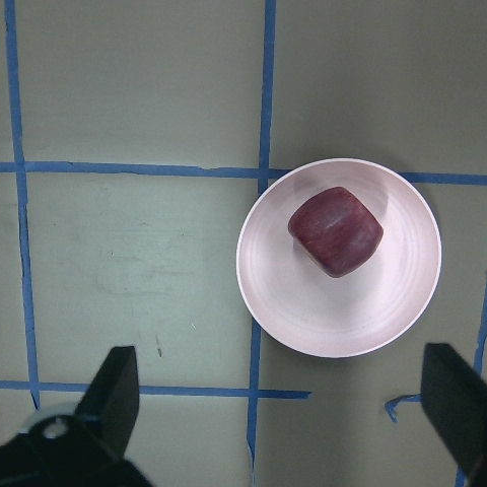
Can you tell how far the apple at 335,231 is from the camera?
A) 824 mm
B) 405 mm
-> B
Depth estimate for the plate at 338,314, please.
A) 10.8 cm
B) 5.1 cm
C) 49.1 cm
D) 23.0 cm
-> C
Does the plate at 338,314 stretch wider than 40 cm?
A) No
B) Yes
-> A
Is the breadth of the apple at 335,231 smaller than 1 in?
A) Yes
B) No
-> B
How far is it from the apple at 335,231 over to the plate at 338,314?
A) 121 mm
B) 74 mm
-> A
